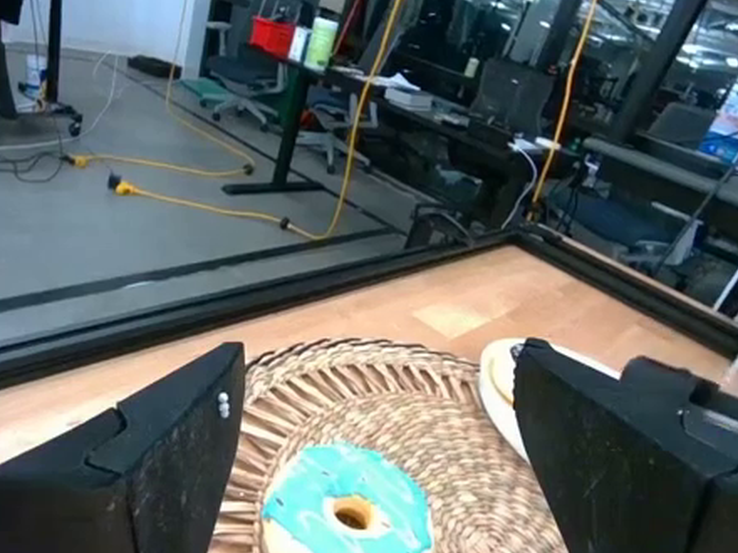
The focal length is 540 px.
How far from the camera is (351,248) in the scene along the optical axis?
260.4 centimetres

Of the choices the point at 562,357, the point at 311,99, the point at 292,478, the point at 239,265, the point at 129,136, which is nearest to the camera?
the point at 562,357

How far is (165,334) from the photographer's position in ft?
1.204

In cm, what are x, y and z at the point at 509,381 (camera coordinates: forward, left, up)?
(41.3, -10.4, -7.8)

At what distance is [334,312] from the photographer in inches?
18.81

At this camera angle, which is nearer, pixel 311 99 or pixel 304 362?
pixel 304 362

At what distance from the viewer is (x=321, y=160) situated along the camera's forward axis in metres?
3.568

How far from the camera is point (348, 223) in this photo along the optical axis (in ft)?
9.403

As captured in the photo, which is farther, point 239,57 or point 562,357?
point 239,57

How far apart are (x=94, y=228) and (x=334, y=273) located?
1.872m

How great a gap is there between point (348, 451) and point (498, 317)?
0.333m

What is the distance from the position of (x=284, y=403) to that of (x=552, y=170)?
1.968 metres

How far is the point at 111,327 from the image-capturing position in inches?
13.55

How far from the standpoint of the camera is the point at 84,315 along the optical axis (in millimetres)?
1588

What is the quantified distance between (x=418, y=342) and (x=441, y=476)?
6.18 inches

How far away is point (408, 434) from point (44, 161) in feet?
8.704

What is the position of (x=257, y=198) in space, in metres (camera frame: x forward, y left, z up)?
(2.812, 0.587, 0.407)

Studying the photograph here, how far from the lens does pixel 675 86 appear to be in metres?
1.231

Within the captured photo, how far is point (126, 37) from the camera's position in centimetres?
383.6

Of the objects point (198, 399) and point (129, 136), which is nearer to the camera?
point (198, 399)

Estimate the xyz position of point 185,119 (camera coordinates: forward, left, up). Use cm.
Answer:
(362.7, 125.8, 107.2)

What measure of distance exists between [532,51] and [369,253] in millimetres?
1621

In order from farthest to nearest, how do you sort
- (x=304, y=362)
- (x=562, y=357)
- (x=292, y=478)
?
(x=304, y=362) → (x=292, y=478) → (x=562, y=357)
